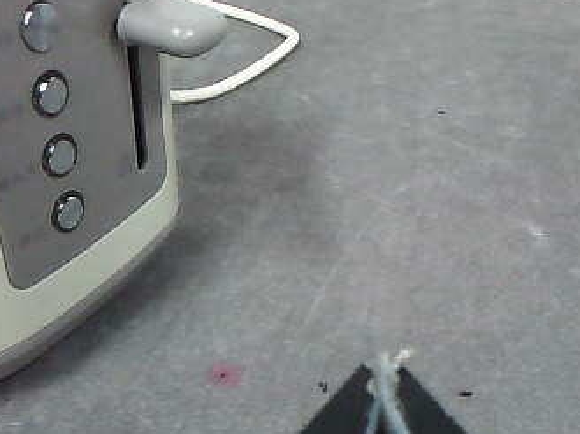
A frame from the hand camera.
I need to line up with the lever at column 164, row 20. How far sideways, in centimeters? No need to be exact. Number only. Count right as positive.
-7
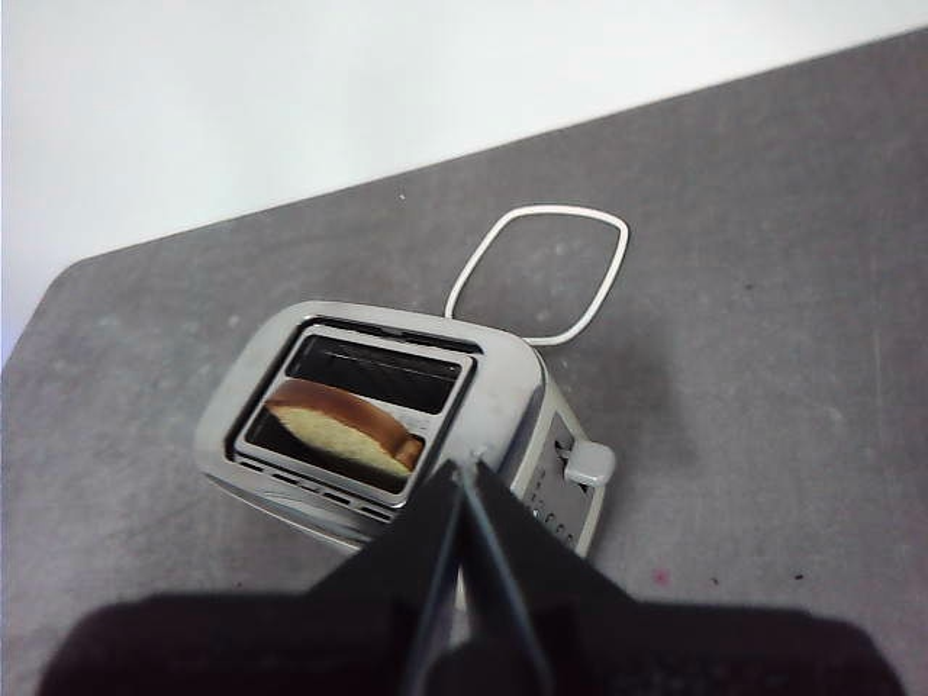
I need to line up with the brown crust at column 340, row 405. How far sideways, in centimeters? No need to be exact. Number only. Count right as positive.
-8
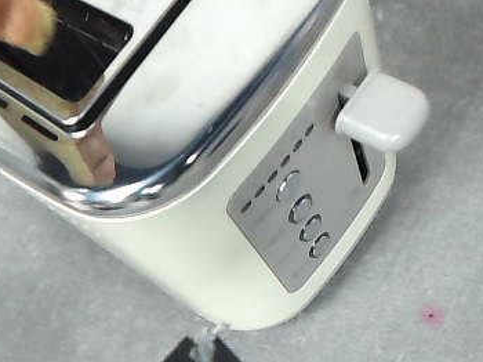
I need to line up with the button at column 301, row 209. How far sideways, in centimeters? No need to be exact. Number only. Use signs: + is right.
+4
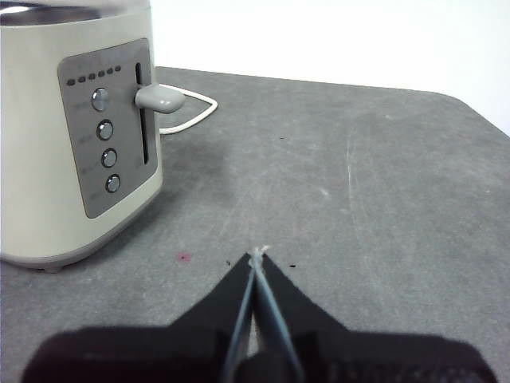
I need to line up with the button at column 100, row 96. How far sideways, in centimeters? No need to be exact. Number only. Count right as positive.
-10
